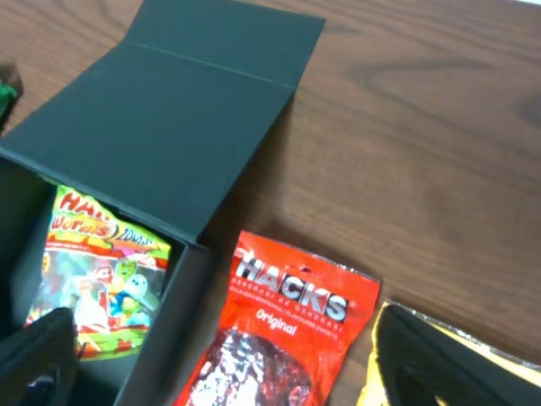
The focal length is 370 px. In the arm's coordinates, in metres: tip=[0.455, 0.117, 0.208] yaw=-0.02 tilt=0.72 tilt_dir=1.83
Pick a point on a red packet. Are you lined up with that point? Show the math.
Red packet: at (298, 309)
Where the gripper would land if lowered vertically: (282, 312)
Gap right in the image: about 0.011 m
Gap up in the image: about 0.002 m
Image right, in the arm's axes = (cos(yaw), sin(yaw)) = (cos(-0.02), sin(-0.02)) = (1.000, -0.020)
Image up, in the arm's axes = (-sin(yaw), cos(yaw)) = (0.020, 1.000)
Move = gap right * image right + gap up * image up = 0.011 * (1.000, -0.020) + 0.002 * (0.020, 1.000) = (0.011, 0.002) m
Goal = tip + move = (0.455, 0.117) + (0.011, 0.002) = (0.466, 0.119) m
Length of the move = sqrt(0.011^2 + 0.002^2) = 0.011 m
Lined up (within 0.02 m)? 0.011 < 0.02, so yes
